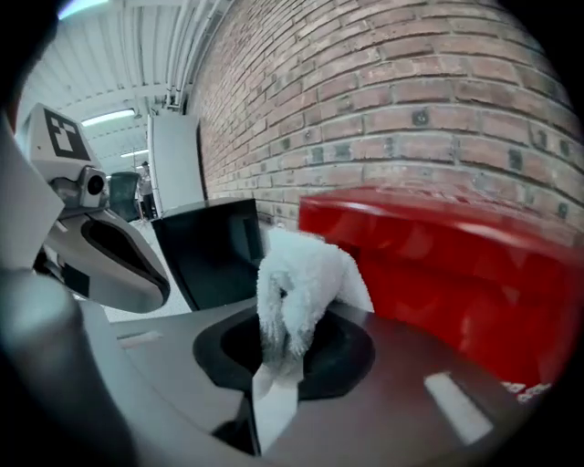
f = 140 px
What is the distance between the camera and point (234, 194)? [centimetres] 89.1 centimetres
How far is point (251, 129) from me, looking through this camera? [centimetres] 55.7 centimetres
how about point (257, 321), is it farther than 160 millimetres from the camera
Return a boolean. false
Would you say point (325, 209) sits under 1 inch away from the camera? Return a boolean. false
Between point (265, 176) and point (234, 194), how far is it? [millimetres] 424 millimetres
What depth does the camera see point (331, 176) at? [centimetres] 35.2 centimetres
